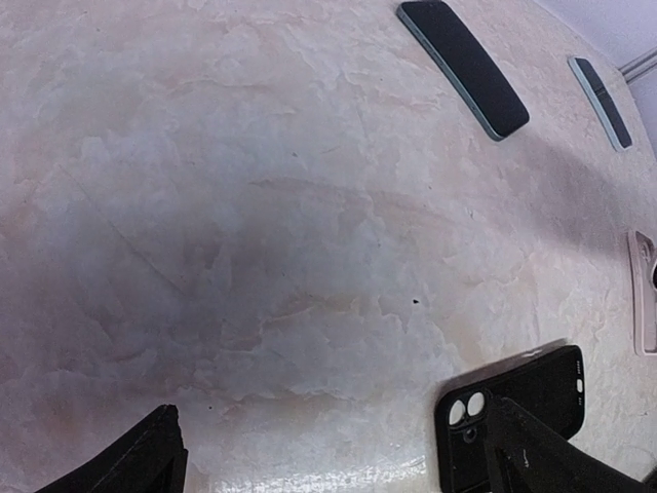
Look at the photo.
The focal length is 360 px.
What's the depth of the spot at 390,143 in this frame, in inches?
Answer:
Depth: 8.8 inches.
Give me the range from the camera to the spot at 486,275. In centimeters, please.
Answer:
22.8 centimeters.
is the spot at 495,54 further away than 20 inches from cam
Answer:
No.
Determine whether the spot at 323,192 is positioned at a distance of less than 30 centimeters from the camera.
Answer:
Yes.
